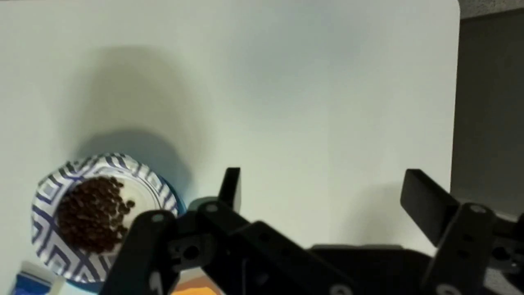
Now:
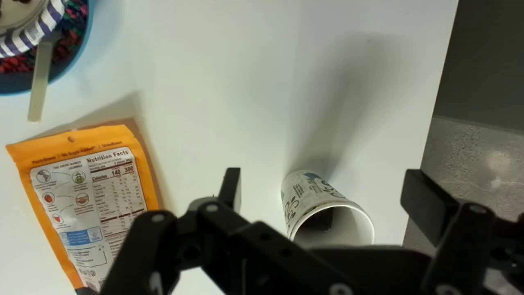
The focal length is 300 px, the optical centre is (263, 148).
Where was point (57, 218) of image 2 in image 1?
out of view
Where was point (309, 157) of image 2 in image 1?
hidden
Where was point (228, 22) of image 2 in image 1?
[275, 197]
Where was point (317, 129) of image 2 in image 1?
hidden
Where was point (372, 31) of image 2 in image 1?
[386, 183]
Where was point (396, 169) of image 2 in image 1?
hidden
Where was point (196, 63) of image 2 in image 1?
hidden
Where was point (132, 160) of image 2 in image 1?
out of view
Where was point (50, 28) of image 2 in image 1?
hidden
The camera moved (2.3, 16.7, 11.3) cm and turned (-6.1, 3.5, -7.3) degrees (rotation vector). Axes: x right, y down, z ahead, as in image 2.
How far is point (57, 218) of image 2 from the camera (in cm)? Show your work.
Same point in image 1: out of view, so can't triangulate
Estimated depth ≈ 35.4 cm
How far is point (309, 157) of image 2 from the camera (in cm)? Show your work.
Same point in image 1: hidden, so can't triangulate
Estimated depth ≈ 40.3 cm
